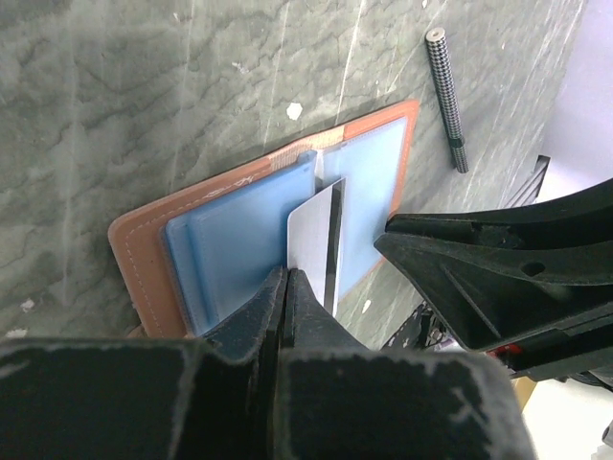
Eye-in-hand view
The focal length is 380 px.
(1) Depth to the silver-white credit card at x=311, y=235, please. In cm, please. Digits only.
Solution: 16.2
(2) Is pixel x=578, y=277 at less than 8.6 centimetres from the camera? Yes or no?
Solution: no
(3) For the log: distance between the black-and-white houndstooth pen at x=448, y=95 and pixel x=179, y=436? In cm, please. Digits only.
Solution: 23.1
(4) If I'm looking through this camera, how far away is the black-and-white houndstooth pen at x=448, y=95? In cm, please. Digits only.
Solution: 22.0
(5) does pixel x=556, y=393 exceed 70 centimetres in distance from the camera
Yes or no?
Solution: yes
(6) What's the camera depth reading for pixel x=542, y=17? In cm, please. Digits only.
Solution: 32.1
